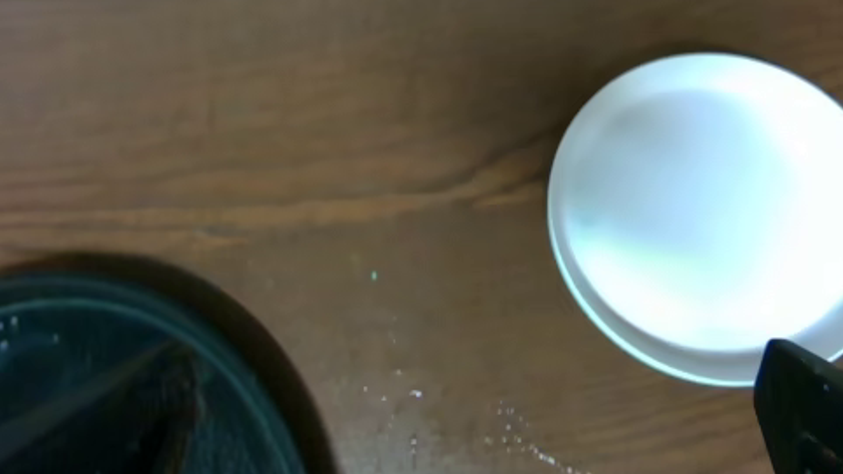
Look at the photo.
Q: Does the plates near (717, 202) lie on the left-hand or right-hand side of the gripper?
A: With the gripper as reference, the plates near (717, 202) sit to the right.
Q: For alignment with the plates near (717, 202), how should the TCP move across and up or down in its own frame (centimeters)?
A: Aligning the claw with the plates near (717, 202) in the tool frame takes 14.8 cm right and 8.0 cm down.
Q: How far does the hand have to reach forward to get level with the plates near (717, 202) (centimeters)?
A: The gripper's remaining advance to be level with the plates near (717, 202) is 23.1 cm.
